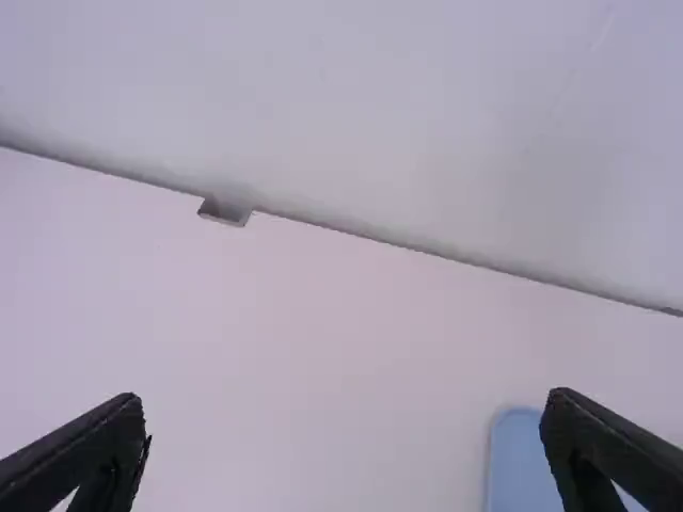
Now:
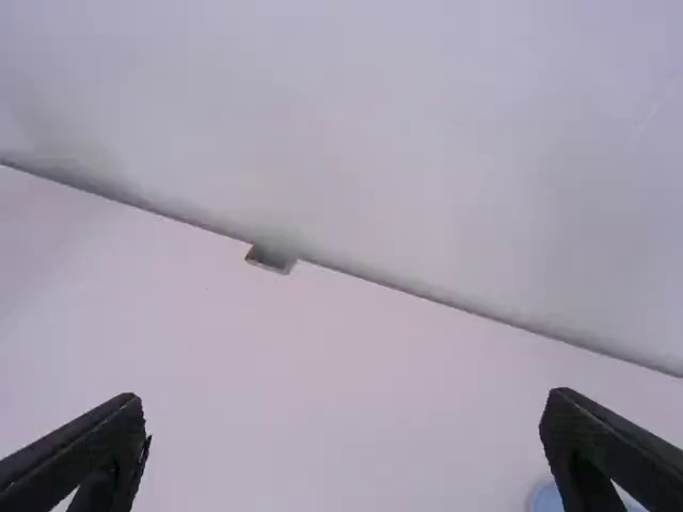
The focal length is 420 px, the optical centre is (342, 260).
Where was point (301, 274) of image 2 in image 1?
[259, 226]
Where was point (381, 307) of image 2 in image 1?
[343, 254]
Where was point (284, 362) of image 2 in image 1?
[245, 315]
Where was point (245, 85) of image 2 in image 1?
[175, 14]
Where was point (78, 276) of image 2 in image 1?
[12, 242]
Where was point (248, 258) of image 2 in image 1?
[200, 212]
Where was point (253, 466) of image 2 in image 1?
[221, 421]
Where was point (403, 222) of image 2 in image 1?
[360, 163]
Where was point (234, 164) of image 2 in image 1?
[174, 109]
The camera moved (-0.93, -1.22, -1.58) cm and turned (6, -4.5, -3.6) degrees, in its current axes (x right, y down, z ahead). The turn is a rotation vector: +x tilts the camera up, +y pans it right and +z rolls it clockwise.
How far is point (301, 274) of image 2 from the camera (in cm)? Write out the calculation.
In image 1: (259, 226)
Lens distortion: small
Without the rotation = (259, 226) rotated by (-6, 4.5, 3.6) degrees = (294, 266)
Disparity in y = 266 − 274 = -8 px, too small to triangulate
Depth ≈ 54.8 cm
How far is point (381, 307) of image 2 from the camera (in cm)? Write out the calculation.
In image 1: (343, 254)
Lens distortion: small
Without the rotation = (343, 254) rotated by (-6, 4.5, 3.6) degrees = (375, 299)
Disparity in y = 299 − 307 = -8 px, too small to triangulate
Depth ≈ 52.2 cm
